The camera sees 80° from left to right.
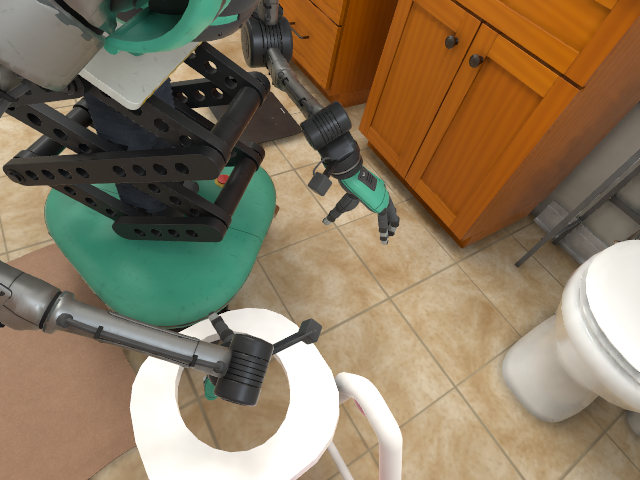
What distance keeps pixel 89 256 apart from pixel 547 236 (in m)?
1.28

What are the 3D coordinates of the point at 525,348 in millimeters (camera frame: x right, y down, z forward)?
(595, 314, 1094)

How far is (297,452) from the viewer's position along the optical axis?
508 millimetres

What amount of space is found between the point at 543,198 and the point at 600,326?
852mm

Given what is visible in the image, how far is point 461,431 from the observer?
0.98m

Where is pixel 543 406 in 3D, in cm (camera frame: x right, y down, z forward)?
(59.7, 44.5, 100.9)

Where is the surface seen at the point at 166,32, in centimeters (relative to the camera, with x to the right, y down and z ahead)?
(-13.8, -18.7, 34.0)

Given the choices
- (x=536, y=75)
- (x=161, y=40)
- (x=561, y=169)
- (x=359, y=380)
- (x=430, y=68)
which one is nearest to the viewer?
(x=161, y=40)

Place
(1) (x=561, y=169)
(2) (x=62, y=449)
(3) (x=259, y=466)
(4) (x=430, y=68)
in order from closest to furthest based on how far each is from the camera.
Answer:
(3) (x=259, y=466)
(2) (x=62, y=449)
(4) (x=430, y=68)
(1) (x=561, y=169)

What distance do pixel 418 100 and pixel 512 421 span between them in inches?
38.17

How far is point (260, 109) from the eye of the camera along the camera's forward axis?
1584 millimetres

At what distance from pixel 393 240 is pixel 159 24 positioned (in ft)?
3.50

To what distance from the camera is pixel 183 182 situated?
2.886 feet

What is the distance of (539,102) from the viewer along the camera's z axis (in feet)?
2.92

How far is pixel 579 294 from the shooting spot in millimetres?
782

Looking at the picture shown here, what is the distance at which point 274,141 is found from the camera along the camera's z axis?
1.52 meters

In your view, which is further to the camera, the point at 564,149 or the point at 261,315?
the point at 564,149

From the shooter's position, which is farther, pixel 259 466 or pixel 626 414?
pixel 626 414

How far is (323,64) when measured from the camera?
61.76 inches

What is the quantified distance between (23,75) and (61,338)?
87.2 centimetres

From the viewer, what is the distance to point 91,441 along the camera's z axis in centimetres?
82.2

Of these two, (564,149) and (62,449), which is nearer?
(62,449)

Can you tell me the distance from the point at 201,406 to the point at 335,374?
0.34 m
